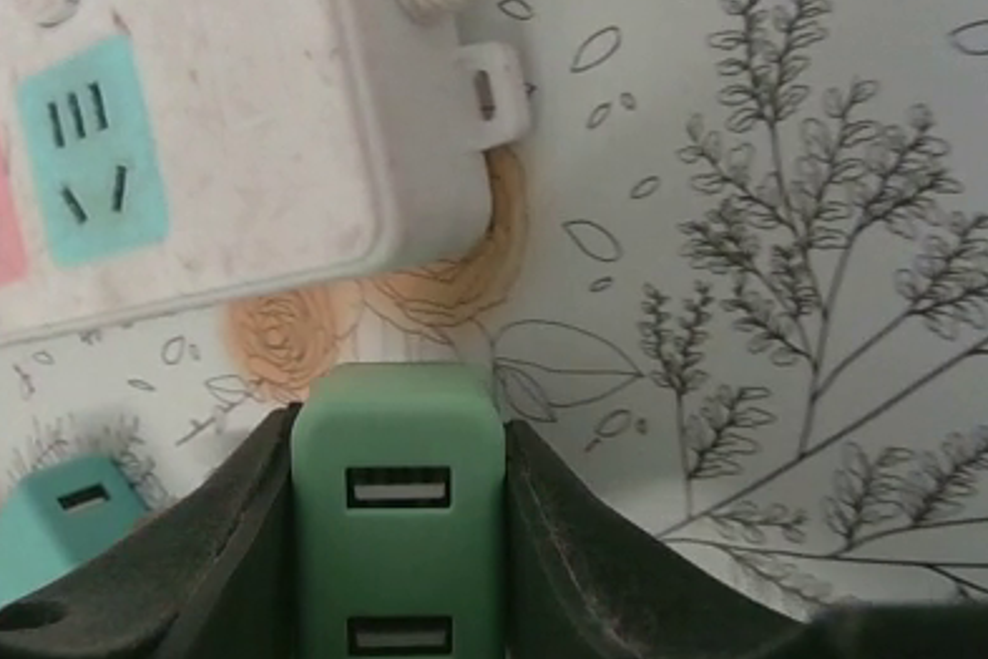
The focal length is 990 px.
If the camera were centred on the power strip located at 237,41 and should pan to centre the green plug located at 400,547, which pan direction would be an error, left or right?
Left
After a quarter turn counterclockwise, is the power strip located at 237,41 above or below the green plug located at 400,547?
Below
